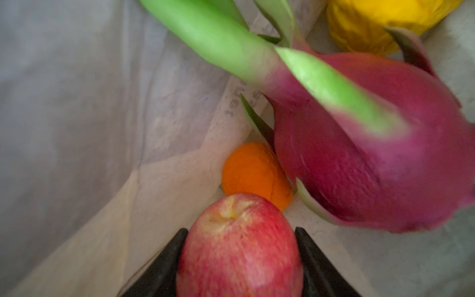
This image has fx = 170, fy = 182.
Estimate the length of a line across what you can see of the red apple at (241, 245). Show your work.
True size ≈ 5.0 cm
Edges: (183, 245), (297, 245)
Size in the image = 297 - 183 = 114 px
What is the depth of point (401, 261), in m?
0.112
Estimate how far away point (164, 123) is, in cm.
9.7
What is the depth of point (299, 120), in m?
0.085
